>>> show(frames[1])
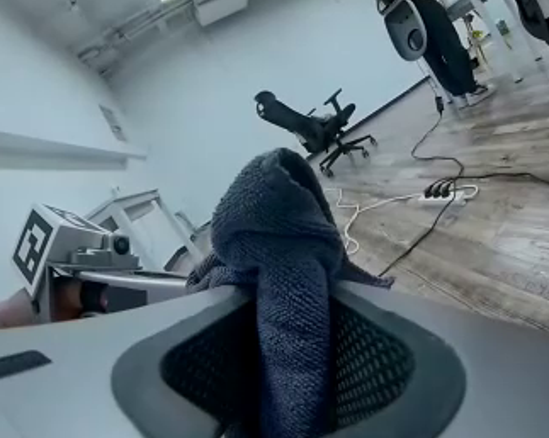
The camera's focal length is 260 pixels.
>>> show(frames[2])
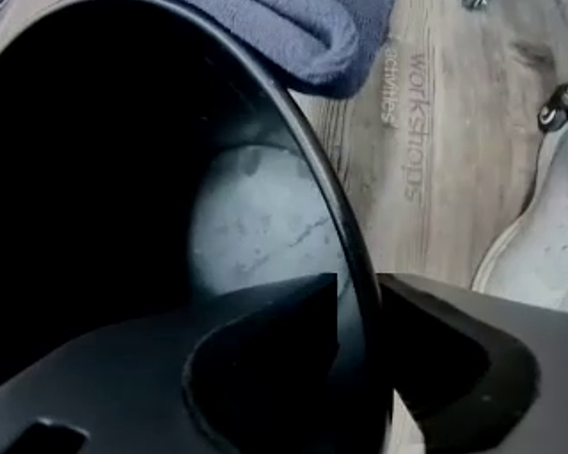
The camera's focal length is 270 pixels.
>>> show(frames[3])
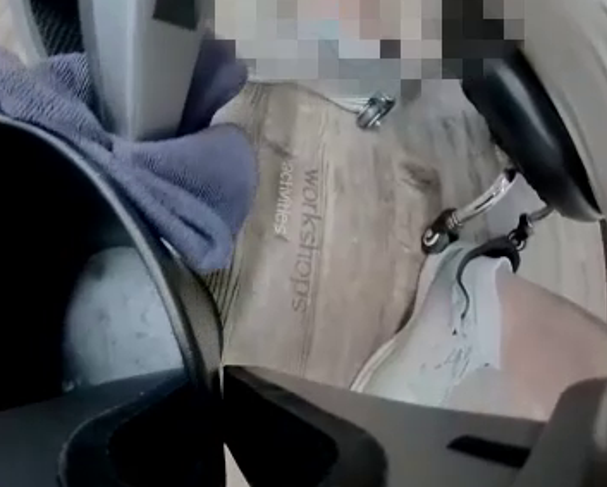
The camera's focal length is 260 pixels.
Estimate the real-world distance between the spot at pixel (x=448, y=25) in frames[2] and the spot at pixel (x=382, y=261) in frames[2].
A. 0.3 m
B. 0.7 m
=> A.
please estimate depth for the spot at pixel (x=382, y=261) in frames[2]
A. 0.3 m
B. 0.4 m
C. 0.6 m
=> A.
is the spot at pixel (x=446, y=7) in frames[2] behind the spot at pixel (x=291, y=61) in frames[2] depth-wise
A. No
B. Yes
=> B.
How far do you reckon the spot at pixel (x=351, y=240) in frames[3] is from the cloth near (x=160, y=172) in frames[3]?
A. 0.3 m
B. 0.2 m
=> A.
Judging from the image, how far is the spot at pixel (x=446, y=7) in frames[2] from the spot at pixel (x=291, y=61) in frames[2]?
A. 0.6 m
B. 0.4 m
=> B.
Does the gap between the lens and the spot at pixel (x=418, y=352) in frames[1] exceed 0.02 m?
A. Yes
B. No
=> A.
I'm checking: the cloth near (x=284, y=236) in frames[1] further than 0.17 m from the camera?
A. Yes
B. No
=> B.
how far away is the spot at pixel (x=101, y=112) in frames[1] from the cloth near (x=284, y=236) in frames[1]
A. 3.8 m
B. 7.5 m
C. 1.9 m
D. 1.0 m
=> A.
